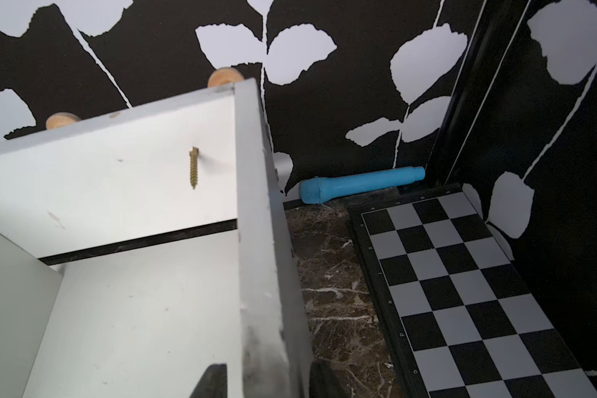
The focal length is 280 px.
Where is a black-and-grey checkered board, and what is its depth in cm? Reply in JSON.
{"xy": [470, 304], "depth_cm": 34.7}
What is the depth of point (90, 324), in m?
0.21
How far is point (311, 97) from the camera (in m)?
0.40
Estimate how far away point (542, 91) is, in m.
0.31
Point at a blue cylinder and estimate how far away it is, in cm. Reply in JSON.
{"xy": [358, 185], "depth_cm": 51.4}
